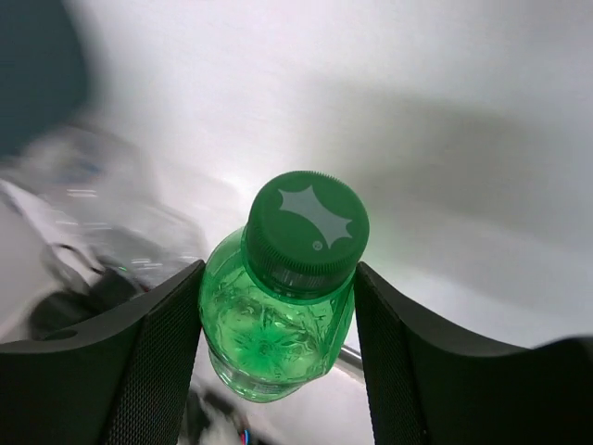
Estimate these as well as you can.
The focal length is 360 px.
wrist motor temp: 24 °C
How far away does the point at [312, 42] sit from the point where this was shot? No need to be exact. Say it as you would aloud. one hundred sixty-two millimetres
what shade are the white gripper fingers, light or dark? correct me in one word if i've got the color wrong Black
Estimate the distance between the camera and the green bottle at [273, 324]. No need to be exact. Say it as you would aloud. one hundred eight millimetres
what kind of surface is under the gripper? A plain white surface
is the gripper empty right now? No, it's holding something
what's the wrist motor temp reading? 24 °C
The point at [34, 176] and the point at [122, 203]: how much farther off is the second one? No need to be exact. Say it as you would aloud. seventy-four millimetres
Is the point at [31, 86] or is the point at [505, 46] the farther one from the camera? the point at [31, 86]
